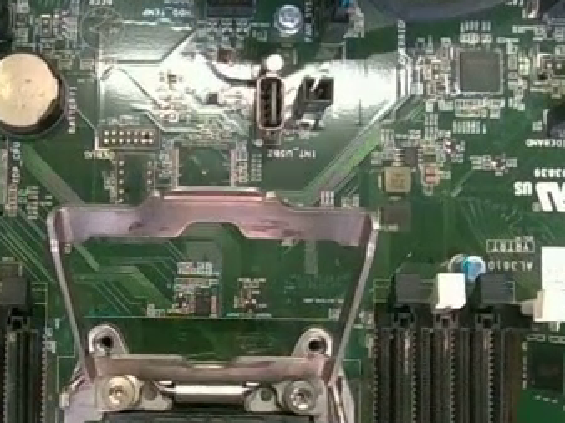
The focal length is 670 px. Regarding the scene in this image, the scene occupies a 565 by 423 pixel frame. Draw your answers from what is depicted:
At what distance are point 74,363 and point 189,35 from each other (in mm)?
93

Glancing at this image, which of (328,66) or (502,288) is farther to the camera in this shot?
(328,66)

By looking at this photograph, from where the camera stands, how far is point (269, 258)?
17.7 centimetres

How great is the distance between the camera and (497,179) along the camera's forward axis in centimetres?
18.7

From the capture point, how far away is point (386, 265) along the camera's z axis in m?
0.180

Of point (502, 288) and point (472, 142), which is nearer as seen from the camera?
point (502, 288)

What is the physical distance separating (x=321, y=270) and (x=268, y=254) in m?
0.015

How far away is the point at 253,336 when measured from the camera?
173 millimetres

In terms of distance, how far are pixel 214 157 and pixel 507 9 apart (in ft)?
0.293

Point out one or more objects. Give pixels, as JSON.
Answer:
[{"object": "cpu cover", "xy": [196, 218]}]

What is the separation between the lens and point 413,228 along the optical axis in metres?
0.182

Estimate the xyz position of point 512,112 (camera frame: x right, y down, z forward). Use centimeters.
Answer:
(6.1, -2.6, 19.0)

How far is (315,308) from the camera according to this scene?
176 millimetres

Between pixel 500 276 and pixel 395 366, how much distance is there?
35 mm

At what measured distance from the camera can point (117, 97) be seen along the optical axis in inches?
7.02

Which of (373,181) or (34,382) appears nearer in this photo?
(34,382)

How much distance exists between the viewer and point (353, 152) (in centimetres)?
18.4

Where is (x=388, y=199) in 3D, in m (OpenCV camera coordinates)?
(0.028, -0.003, 0.183)
